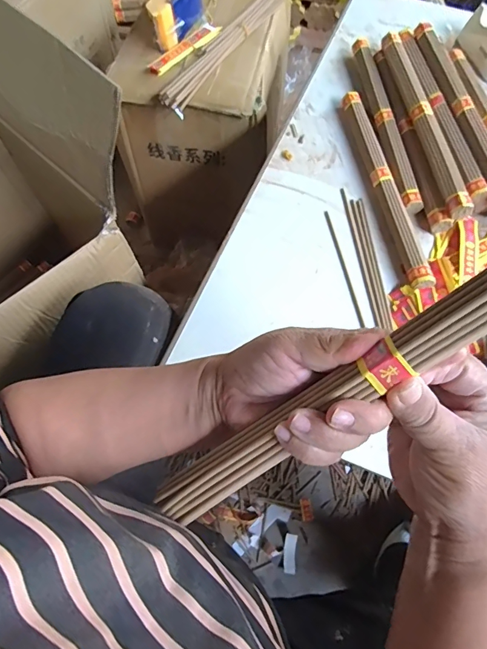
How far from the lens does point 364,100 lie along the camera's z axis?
0.612 m

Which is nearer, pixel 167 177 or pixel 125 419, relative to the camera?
pixel 125 419

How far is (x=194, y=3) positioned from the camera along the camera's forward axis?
735mm

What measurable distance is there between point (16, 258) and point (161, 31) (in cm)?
49.0

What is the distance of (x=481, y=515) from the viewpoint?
8.70 inches

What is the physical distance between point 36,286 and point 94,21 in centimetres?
68.7

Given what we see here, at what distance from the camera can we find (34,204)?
2.598 ft

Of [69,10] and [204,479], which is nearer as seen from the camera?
[204,479]

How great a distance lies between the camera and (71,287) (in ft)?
1.770

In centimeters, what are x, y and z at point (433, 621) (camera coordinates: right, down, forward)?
(10.5, 16.5, 23.0)

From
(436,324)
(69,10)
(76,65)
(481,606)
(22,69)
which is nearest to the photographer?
(436,324)

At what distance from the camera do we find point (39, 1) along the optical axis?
29.39 inches

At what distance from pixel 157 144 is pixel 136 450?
2.063ft

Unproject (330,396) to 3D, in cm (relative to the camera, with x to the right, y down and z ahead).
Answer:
(4.5, 3.8, 21.9)

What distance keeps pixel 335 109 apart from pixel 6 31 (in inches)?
17.32

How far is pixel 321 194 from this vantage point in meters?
0.555

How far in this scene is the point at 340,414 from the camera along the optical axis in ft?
0.681

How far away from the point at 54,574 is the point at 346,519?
2.321 feet

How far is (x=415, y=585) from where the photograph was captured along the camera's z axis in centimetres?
24.4

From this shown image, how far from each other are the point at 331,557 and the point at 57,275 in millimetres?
663

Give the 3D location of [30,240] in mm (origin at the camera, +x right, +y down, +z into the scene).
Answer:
(-423, -165, 830)

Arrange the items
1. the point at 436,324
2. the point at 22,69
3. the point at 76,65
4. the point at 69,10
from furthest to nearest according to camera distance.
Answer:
the point at 69,10
the point at 22,69
the point at 76,65
the point at 436,324

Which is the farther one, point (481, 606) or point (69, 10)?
point (69, 10)
